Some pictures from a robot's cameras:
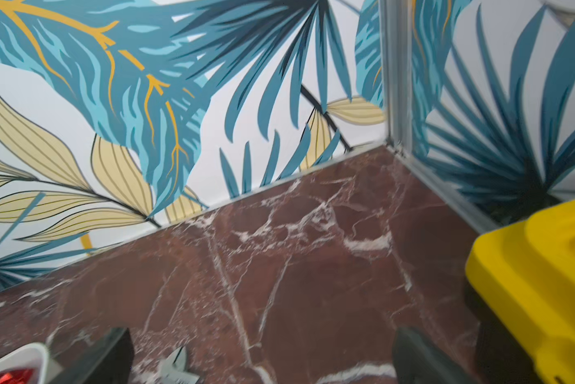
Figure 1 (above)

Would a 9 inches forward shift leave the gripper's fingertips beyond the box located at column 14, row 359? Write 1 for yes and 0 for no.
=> 1
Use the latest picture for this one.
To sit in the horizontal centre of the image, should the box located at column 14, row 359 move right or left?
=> Right
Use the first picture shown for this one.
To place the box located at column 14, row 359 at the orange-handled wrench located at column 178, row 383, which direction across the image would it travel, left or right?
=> Right
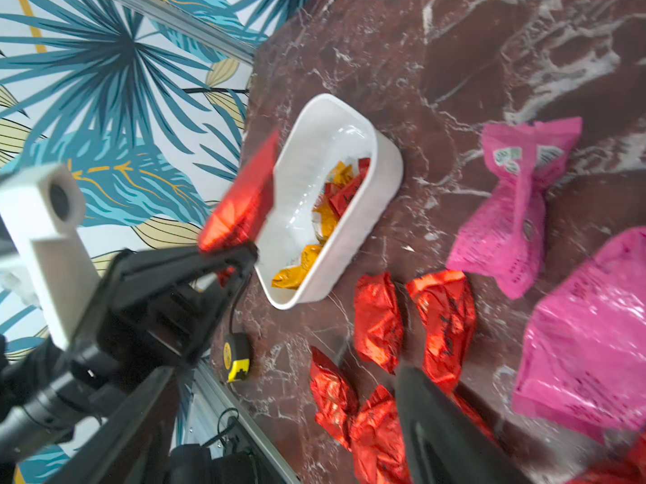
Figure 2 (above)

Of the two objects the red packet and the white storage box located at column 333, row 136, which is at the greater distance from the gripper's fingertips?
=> The white storage box
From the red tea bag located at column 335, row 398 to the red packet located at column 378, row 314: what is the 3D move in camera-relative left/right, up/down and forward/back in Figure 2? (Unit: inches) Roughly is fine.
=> 1 inch right / 4 inches up / 1 inch back
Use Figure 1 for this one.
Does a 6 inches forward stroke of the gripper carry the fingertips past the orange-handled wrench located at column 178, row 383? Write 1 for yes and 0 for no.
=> 1
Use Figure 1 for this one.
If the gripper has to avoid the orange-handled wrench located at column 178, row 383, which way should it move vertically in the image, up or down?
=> Up
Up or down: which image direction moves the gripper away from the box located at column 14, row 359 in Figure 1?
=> Up
